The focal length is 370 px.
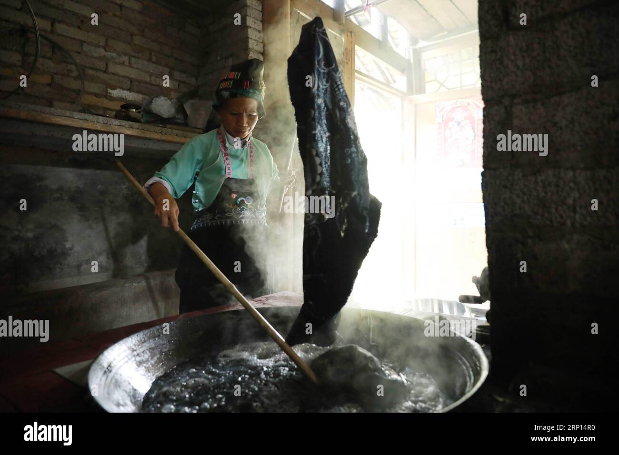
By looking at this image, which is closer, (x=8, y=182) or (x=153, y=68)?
(x=8, y=182)

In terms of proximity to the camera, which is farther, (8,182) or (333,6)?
(333,6)

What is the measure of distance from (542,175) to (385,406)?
1092mm

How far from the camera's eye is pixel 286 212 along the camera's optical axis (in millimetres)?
5219

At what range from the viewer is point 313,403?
61.0 inches

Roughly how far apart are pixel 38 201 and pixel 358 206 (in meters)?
4.07

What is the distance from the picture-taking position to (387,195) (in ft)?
30.7

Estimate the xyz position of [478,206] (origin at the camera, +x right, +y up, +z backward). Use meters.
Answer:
(4.03, 0.49, -8.76)

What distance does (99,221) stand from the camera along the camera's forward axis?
4688mm

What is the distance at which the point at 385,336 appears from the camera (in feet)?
7.00

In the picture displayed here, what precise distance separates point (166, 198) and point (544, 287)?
95.1 inches

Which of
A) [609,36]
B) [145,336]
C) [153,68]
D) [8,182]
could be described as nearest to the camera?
[609,36]

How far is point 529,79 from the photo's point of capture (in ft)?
4.66

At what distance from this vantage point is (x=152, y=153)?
190 inches

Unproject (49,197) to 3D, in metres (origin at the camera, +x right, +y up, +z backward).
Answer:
(-3.01, 0.35, -4.26)

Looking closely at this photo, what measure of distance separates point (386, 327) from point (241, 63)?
9.21 feet

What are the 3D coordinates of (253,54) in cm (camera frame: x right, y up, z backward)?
(-77, 236, -500)

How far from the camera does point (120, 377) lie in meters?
1.63

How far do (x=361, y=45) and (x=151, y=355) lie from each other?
658 cm

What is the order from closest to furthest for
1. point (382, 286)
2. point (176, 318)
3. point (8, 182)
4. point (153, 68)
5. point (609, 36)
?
point (609, 36) → point (176, 318) → point (8, 182) → point (153, 68) → point (382, 286)

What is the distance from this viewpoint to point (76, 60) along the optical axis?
4.50m

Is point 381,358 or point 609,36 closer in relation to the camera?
point 609,36

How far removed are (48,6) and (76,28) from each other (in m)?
0.32
